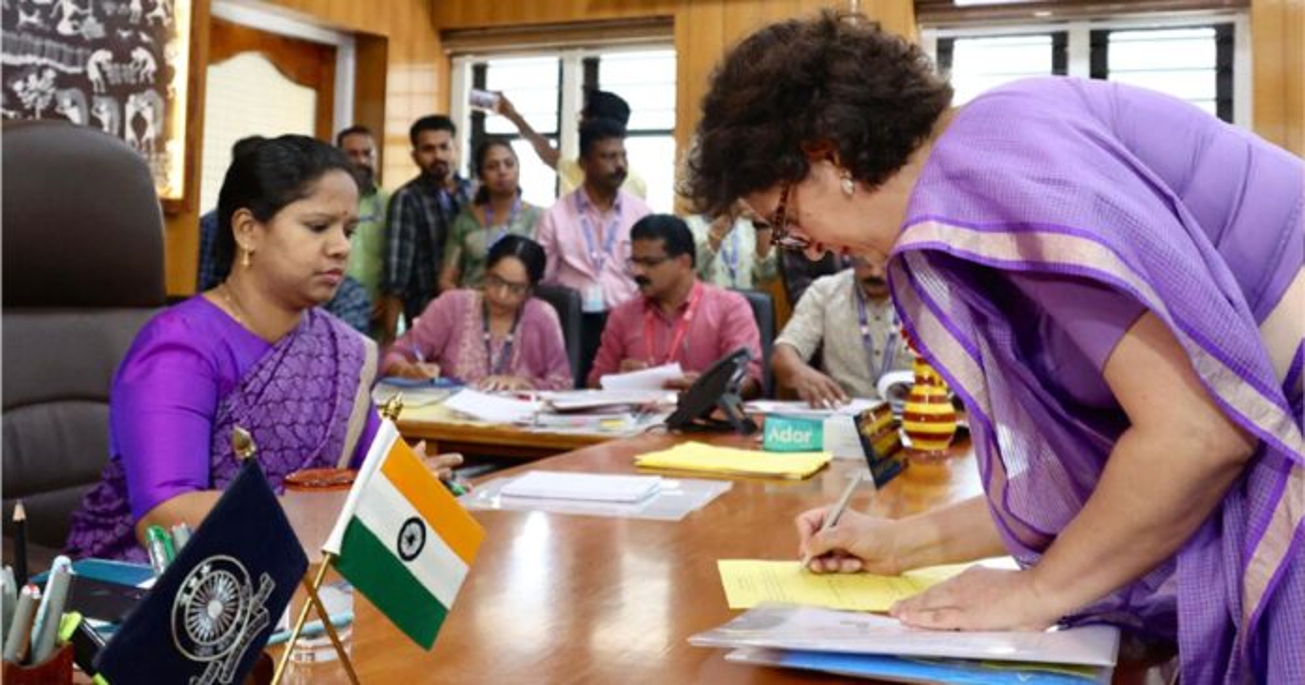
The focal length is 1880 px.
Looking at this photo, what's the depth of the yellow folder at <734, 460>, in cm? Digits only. 234.6
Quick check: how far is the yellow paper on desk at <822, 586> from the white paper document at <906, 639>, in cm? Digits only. 24.4
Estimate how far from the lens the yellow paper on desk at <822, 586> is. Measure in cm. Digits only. 162.0
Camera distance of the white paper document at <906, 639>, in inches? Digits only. 54.3
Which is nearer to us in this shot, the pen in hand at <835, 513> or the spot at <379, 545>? spot at <379, 545>
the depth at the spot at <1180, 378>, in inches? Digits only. 53.5
